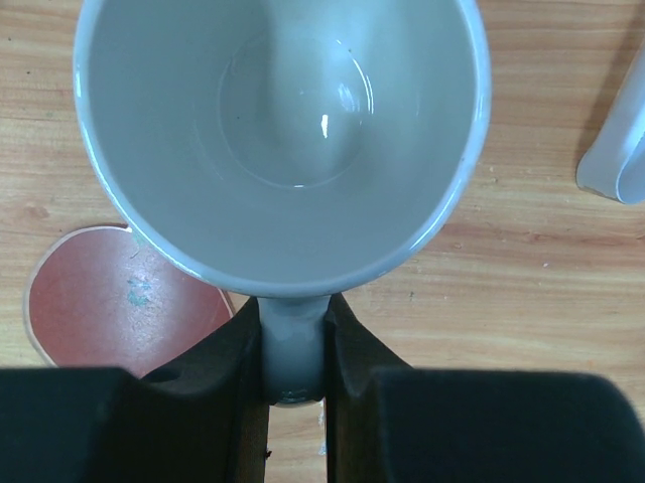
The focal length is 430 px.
> Determine whether the spot at pixel (574, 256) is positioned at a distance of less than 40 cm from the camera.
1. Yes 2. No
1. Yes
> Give me the depth of the spot at pixel (337, 345).
1. 15.3 cm 2. 9.3 cm
2. 9.3 cm
> What depth does the camera see the spot at pixel (510, 420) at?
1. 3.3 cm 2. 7.1 cm 3. 15.4 cm
1. 3.3 cm
> What's the camera depth reading for the spot at pixel (107, 290)?
1. 10.6 cm 2. 53.3 cm 3. 31.1 cm 4. 18.1 cm
4. 18.1 cm
> How far away from the viewer does the spot at pixel (31, 364) sit?
1. 18.9 cm 2. 13.0 cm
1. 18.9 cm
> Depth estimate for the spot at pixel (294, 280), please.
1. 9.2 cm 2. 16.7 cm 3. 5.1 cm
1. 9.2 cm
